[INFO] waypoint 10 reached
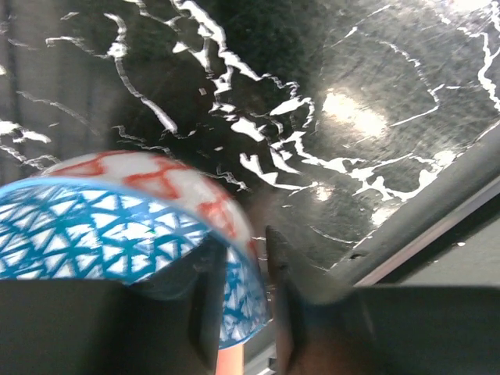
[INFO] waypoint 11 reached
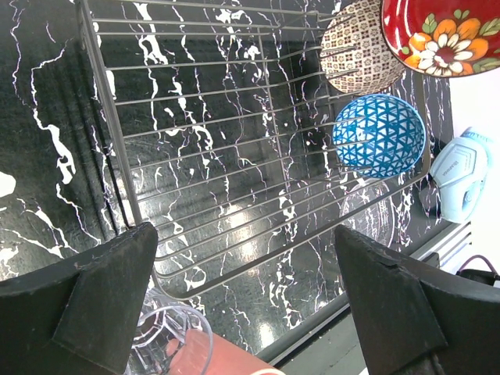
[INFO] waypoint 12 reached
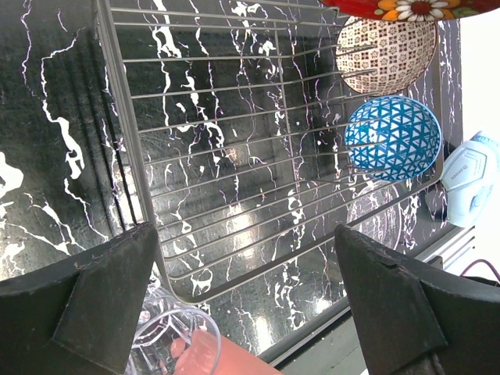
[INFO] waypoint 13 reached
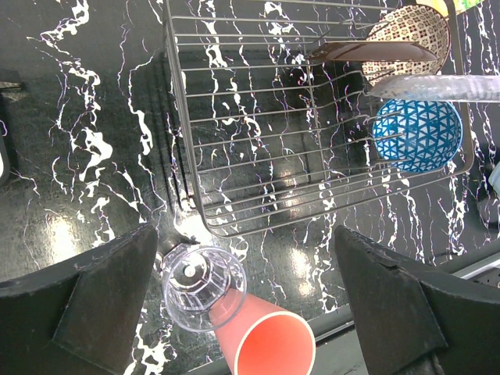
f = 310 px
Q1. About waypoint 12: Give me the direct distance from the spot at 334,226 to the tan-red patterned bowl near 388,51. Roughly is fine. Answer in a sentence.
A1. The distance is about 25 centimetres.

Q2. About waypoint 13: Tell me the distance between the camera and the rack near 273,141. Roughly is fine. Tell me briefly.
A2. Maybe 43 centimetres.

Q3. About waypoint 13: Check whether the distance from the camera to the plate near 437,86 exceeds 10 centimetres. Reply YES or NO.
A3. YES

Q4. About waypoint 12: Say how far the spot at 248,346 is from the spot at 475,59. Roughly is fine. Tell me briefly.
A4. Estimated: 80 centimetres.

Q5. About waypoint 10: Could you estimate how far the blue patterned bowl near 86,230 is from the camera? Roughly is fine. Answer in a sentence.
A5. The camera is 16 centimetres from the blue patterned bowl near 86,230.

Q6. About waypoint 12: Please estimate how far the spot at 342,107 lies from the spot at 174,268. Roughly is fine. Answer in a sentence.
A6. My estimate is 33 centimetres.

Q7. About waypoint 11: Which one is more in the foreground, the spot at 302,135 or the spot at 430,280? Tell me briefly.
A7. Looks like the spot at 430,280.

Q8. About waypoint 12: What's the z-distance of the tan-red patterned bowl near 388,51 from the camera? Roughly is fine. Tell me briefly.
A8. Roughly 37 centimetres from the viewpoint.

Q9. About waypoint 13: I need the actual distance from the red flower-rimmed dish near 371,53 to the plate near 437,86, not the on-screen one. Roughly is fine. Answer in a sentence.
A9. I get 11 centimetres.

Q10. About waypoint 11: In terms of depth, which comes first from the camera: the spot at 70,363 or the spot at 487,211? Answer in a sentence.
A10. That would be the spot at 70,363.

